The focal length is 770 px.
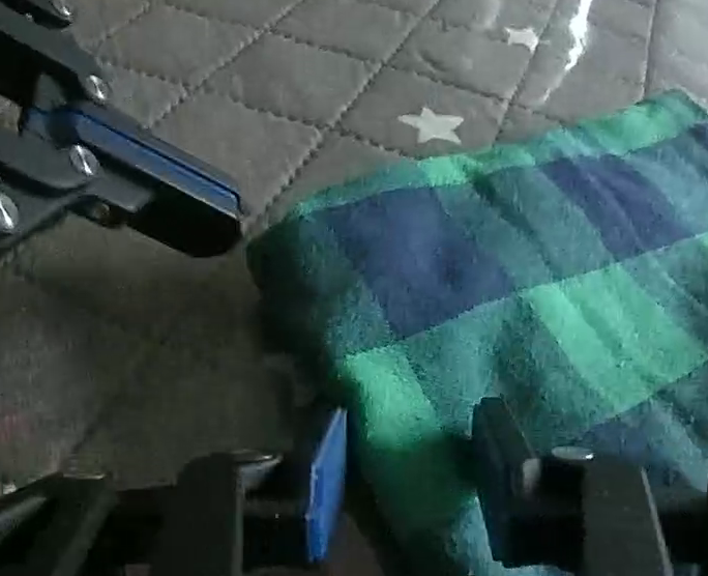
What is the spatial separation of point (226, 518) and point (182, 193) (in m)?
0.11

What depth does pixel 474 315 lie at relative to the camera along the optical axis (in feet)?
0.61

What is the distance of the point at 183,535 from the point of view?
0.273 feet

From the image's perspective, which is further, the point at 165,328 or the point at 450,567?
the point at 165,328

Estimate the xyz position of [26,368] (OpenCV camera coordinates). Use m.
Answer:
(-0.083, 0.021, 0.182)

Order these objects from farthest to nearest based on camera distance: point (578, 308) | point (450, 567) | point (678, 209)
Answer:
point (678, 209) > point (578, 308) > point (450, 567)

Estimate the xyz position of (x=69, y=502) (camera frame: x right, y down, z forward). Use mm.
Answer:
(-36, 27, 90)

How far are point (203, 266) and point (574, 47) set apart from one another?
8.81 inches

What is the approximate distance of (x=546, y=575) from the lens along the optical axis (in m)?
0.15

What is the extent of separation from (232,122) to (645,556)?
0.22m

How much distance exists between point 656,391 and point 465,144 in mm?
126

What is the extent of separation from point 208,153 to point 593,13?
0.24 m

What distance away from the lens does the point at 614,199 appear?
228 mm

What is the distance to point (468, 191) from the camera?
21.5 centimetres

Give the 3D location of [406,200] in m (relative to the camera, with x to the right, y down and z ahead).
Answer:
(0.014, -0.023, 0.205)

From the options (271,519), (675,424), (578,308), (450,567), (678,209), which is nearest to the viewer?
(271,519)

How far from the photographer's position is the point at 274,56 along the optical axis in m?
0.30

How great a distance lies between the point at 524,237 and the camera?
0.681 feet

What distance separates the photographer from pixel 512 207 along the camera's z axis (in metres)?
0.21

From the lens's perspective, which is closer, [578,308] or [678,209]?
[578,308]

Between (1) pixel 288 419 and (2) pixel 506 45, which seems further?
(2) pixel 506 45

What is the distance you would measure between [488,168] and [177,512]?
16.1 centimetres

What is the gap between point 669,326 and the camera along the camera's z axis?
19.4cm
